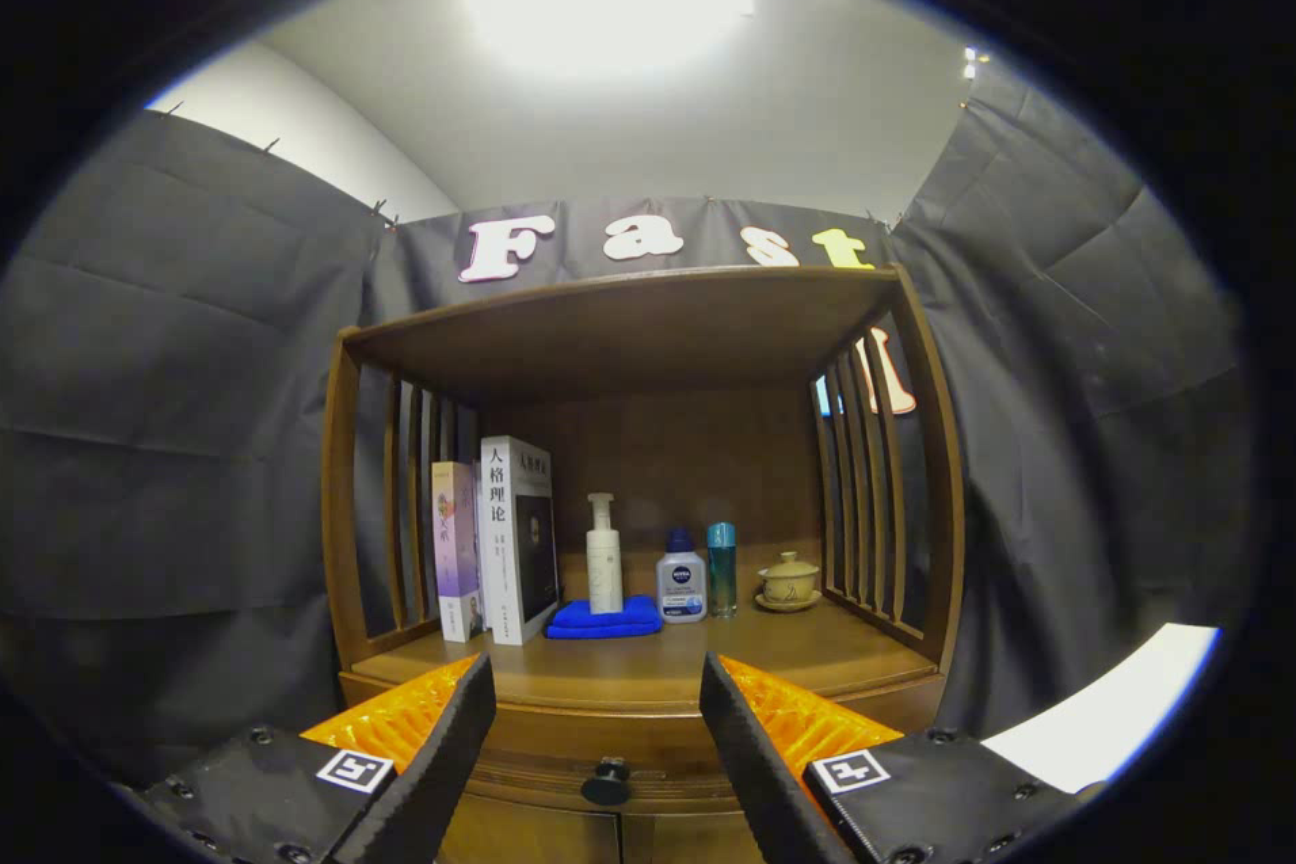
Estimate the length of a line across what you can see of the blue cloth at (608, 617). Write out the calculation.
True size: about 12.3 cm
Endpoints: (551, 622), (658, 613)
Size in pixels = sqrt((658 - 551)^2 + (622 - 613)^2) = 107 px
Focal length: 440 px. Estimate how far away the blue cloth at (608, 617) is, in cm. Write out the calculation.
Distance from the camera = focal length * true size / size in pixels = 440 * 12.3 / 107 = 50.6 cm
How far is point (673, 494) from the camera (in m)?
0.646
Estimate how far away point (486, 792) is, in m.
0.313
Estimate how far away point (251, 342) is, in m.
0.741
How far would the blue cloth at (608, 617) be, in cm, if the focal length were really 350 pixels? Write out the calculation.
Distance from the camera = focal length * true size / size in pixels = 350 * 12.3 / 107 = 40.2 cm
